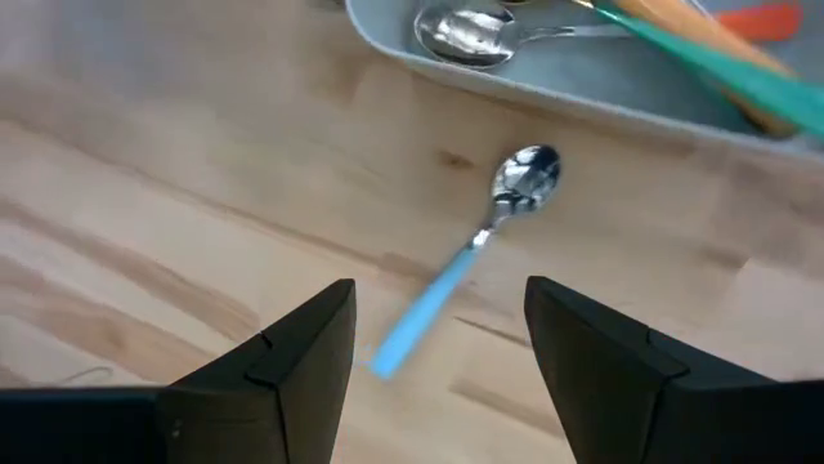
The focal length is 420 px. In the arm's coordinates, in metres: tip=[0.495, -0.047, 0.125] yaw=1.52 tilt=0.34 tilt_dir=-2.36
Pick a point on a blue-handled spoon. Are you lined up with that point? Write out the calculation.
Blue-handled spoon: at (470, 251)
Where the gripper would land: (488, 233)
Error right in the picture ≈ -0.010 m
Error up in the picture ≈ -0.011 m
Picture right, in the arm's axes = (cos(yaw), sin(yaw)) = (cos(1.52), sin(1.52)) = (0.051, 0.999)
Picture up, in the arm's axes = (-sin(yaw), cos(yaw)) = (-0.999, 0.051)
Move = error right · picture right + error up · picture up = -0.010 · (0.051, 0.999) + (-0.011) · (-0.999, 0.051) = (0.010, -0.011) m
New position = tip + move = (0.495, -0.047) + (0.010, -0.011) = (0.505, -0.058) m
Distance to move = √(0.010² + (-0.011)²) = 0.015 m
Lined up (within 0.02 m)? 0.015 < 0.02, so yes
